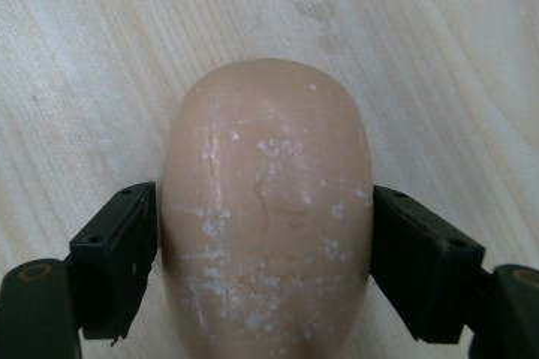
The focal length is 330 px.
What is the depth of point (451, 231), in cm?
6.8
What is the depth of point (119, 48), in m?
0.101
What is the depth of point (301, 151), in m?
0.070
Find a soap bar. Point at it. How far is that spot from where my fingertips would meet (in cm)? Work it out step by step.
Where the fingertips would meet: pixel (251, 198), depth ≈ 11.2 cm
Soap bar: pixel (267, 202), depth ≈ 6.9 cm
Ahead = object depth - fingertip depth = 6.9 - 11.2 = -4.3 cm
Right of the fingertips ≈ 0.0 cm
Down from the fingertips ≈ -0.2 cm
Straight-line distance = √(ahead² + right² + down²) = √((-4.3)² + 0.0² + (-0.2)²) = 4.3 cm
